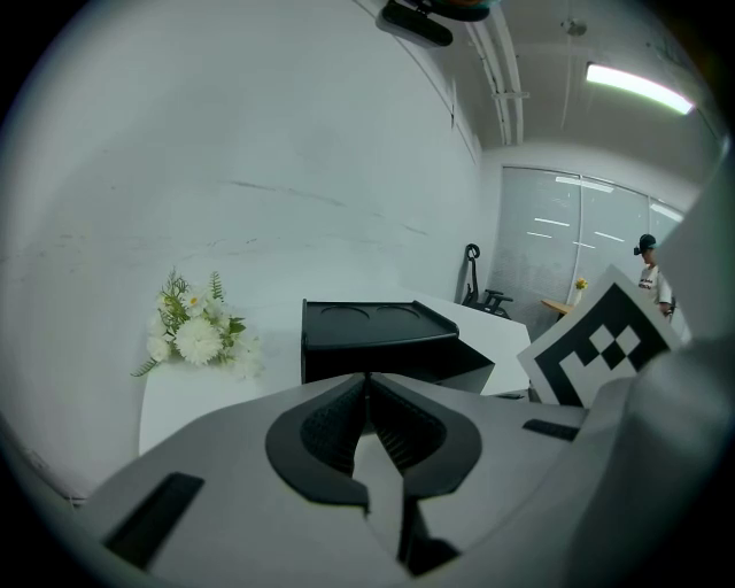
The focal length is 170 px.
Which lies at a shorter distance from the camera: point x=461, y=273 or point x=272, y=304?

Point x=272, y=304

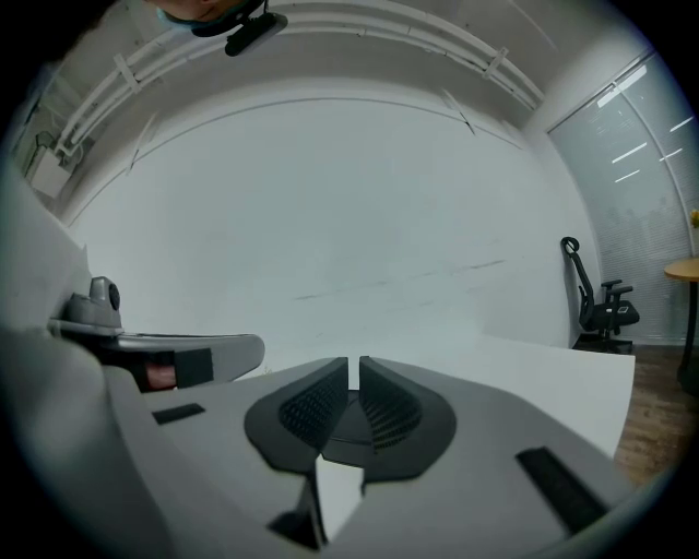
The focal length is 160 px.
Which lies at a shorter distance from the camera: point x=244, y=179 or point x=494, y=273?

Point x=244, y=179

